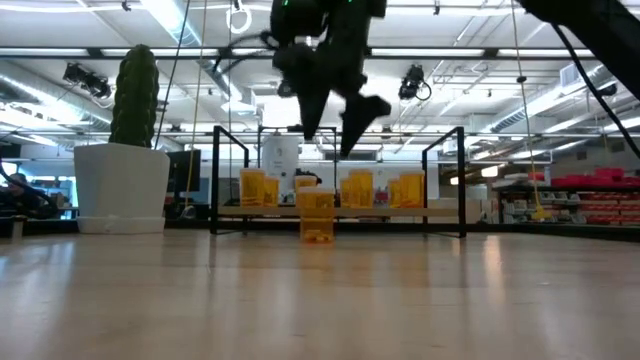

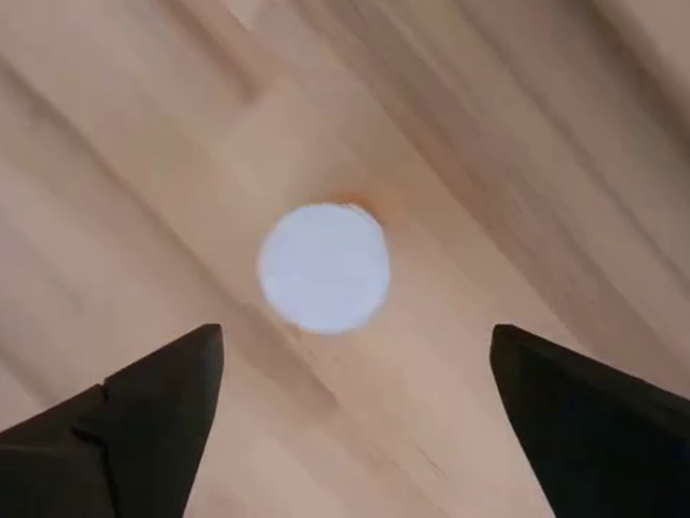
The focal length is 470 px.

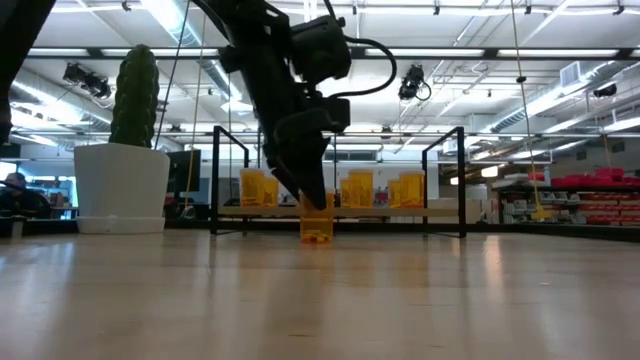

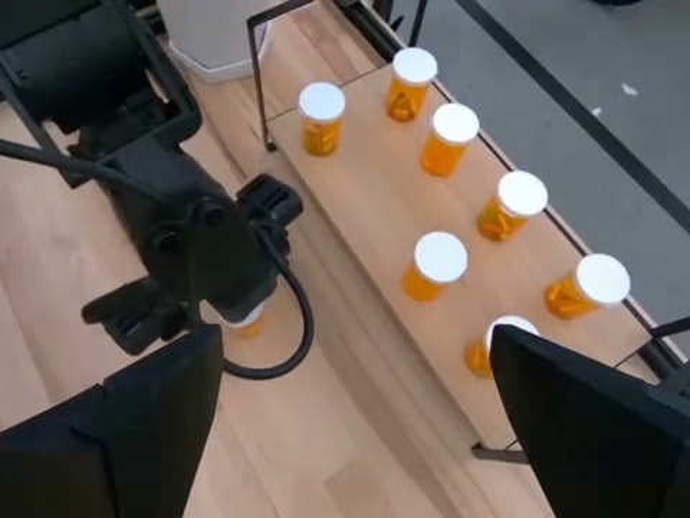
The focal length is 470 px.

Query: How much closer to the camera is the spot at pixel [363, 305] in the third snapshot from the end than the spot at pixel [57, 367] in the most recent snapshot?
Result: 29.0 cm
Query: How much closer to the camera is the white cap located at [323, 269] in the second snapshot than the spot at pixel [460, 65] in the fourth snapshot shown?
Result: 161.0 cm
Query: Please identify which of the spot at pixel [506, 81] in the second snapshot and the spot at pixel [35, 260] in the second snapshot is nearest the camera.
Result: the spot at pixel [506, 81] in the second snapshot
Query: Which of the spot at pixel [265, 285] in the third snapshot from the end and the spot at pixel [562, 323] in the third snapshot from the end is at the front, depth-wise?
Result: the spot at pixel [265, 285] in the third snapshot from the end
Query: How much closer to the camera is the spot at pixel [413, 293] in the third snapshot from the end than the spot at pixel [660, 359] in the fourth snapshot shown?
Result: 25.1 cm
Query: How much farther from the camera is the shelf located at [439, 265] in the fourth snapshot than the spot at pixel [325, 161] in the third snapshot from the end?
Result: 18.2 cm
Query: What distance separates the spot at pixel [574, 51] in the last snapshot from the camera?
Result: 182.5 cm
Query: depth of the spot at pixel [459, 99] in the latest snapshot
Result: 170.7 cm
